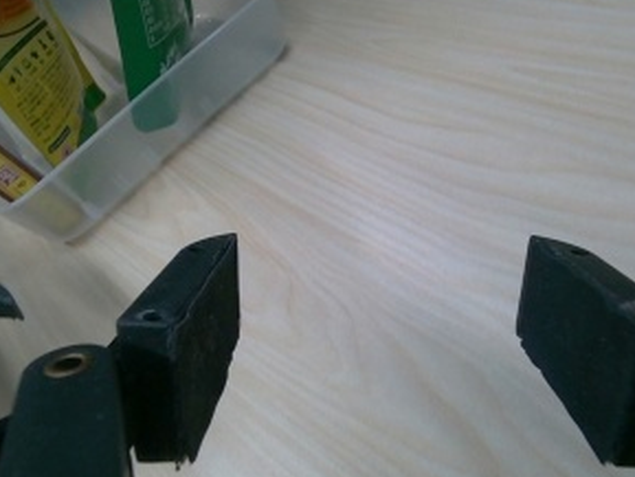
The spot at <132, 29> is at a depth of 26.5 cm.
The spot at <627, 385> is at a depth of 6.9 cm.
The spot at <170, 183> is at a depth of 31.3 cm.
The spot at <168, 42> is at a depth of 29.4 cm.
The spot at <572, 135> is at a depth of 22.3 cm.
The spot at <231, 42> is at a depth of 30.5 cm.
